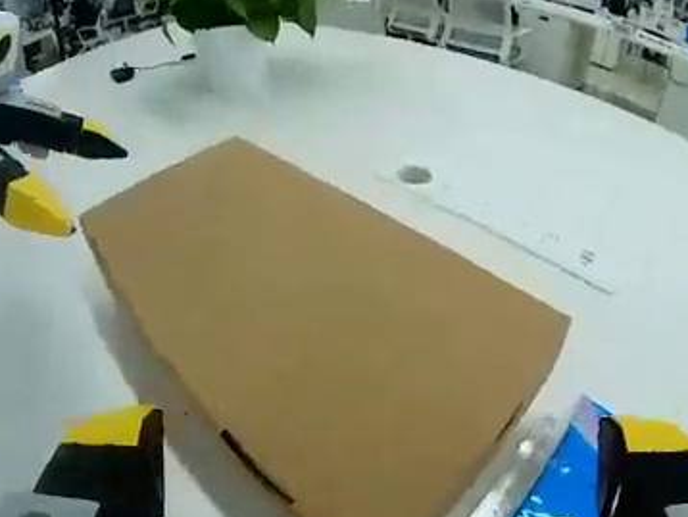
The distance from the camera to the spot at (508,348) is 174 millimetres.
Relative to the camera, the spot at (56,154) is deeper than the spot at (166,321) by 360 millimetres.
Relative to the camera, the spot at (589,483) sits at a depth of 143 millimetres.
Along the optical axis, the spot at (427,14) lies beyond the spot at (352,183) by 2157 millimetres.
The spot at (325,75) is at a depth of 749 millimetres.
